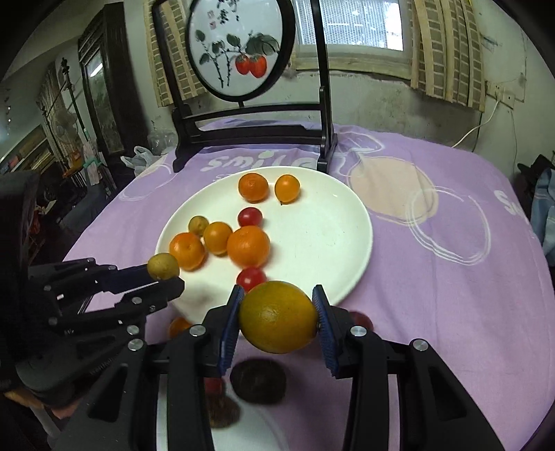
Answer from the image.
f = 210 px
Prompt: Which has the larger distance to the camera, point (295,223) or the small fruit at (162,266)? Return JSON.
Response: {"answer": "point (295,223)"}

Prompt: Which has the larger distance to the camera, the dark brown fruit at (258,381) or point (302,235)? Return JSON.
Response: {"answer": "point (302,235)"}

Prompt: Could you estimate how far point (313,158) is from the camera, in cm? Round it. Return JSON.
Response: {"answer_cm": 38}

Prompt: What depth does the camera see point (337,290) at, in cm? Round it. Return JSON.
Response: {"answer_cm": 18}

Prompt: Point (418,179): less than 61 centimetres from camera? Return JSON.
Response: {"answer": true}

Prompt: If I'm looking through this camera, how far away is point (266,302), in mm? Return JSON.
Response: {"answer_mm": 94}

